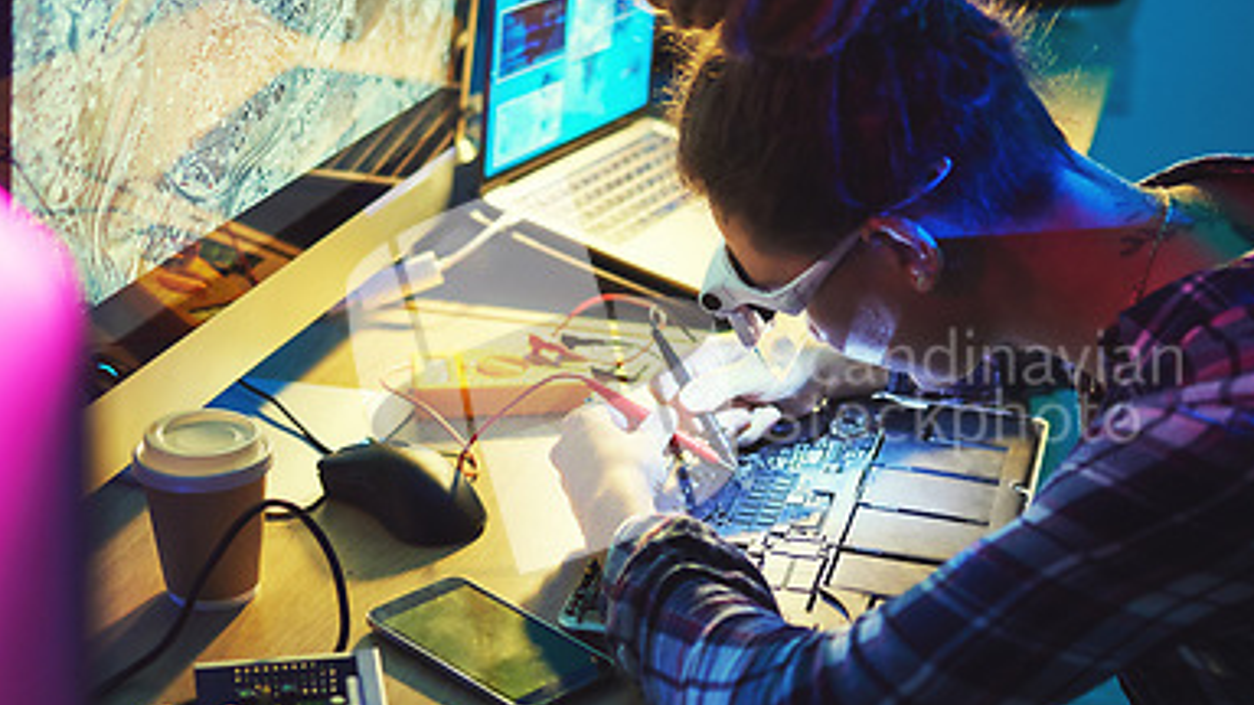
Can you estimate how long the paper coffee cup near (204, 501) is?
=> Roughly 4.2 inches.
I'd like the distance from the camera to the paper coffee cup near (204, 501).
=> It's 46.6 inches away.
